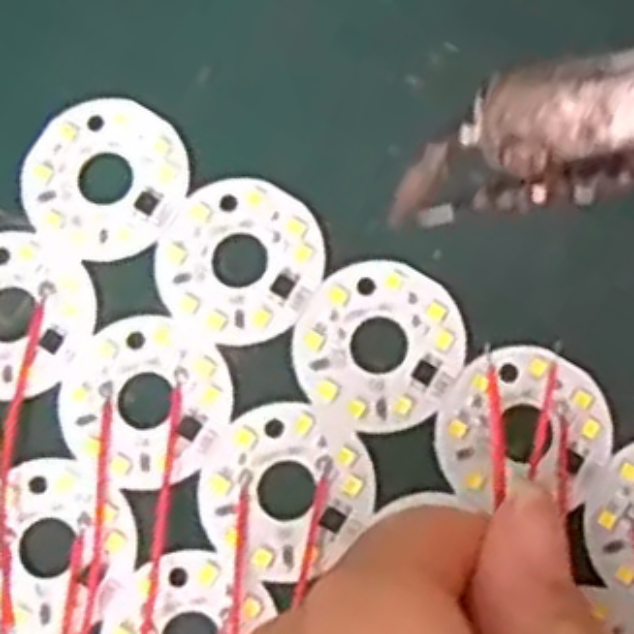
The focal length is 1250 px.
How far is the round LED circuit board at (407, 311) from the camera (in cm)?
22.7
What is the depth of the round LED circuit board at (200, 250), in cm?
23.2
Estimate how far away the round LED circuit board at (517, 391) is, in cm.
22.4
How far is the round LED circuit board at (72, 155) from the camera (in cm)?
23.6
